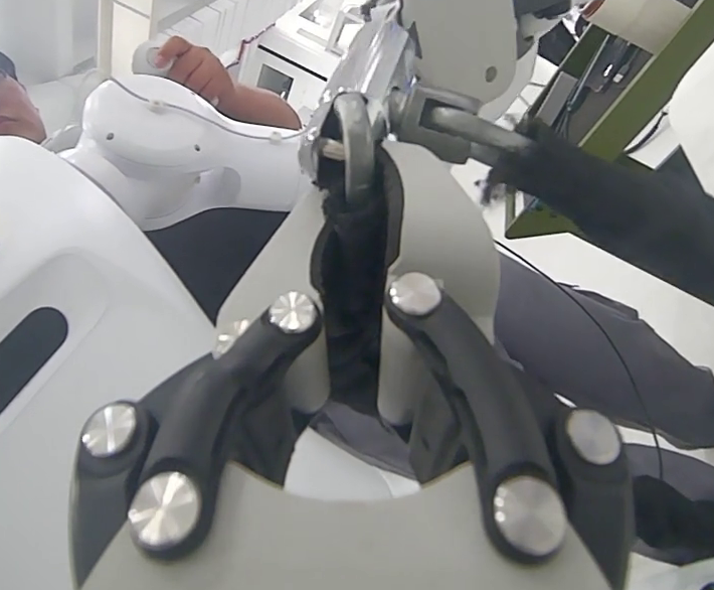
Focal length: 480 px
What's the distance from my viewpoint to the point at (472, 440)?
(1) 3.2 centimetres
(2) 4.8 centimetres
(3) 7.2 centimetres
3
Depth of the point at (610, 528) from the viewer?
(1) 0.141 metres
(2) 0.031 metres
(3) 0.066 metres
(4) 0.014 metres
3
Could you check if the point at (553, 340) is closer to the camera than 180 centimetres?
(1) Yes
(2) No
1
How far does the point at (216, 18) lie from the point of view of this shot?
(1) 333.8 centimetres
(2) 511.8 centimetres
2
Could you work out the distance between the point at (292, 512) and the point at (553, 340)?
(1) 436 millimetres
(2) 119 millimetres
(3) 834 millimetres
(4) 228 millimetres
3
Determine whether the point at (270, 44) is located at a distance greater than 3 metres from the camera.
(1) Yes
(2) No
1
